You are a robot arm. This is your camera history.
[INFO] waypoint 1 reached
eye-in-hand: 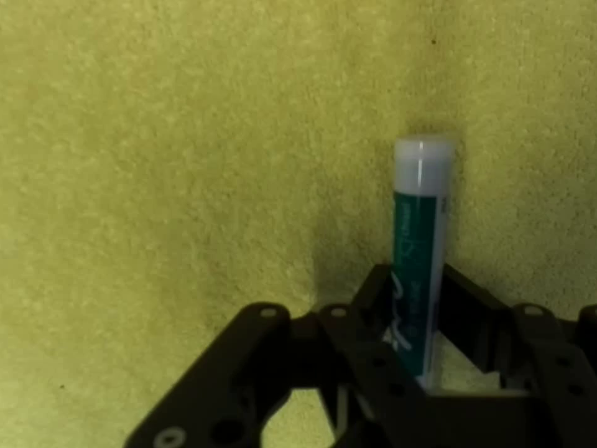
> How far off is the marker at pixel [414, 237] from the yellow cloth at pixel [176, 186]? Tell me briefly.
Approximately 3.4 inches.
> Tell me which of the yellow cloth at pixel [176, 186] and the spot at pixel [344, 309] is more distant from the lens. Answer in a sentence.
My answer is the yellow cloth at pixel [176, 186].
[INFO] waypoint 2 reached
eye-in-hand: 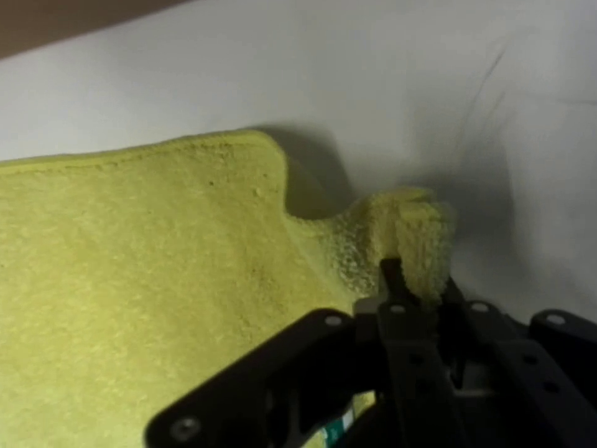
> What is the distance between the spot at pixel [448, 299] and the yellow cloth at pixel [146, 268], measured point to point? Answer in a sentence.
I get 5.6 inches.
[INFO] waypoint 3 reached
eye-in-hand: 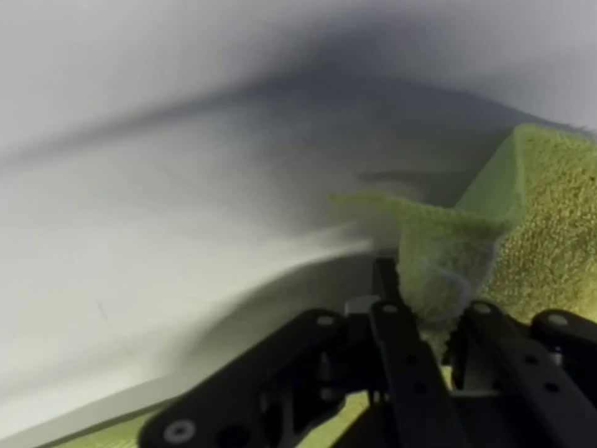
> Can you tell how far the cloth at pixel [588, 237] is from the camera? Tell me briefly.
Roughly 6.6 inches.
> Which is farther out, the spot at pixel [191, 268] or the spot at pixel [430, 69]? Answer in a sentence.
It's the spot at pixel [191, 268].
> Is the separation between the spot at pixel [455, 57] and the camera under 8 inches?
yep
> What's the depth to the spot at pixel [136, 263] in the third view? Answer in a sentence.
I'd estimate 6.8 inches.
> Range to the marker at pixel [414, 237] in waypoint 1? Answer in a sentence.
The camera is 5.8 inches from the marker at pixel [414, 237] in waypoint 1.
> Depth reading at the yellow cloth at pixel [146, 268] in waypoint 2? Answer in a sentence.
I'd say 8.6 inches.
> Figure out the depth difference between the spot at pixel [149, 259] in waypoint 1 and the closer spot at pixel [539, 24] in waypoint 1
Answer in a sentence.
I'd say 1.2 inches.
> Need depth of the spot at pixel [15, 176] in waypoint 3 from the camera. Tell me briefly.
Roughly 6.3 inches from the viewpoint.
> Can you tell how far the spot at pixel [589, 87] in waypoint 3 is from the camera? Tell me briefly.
Looks like 6.2 inches.
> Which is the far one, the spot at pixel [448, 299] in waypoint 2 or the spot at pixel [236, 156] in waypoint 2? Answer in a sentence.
The spot at pixel [236, 156] in waypoint 2 sits farther back.
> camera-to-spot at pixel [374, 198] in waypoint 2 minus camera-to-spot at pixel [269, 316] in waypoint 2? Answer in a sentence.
My estimate is -1.8 inches.
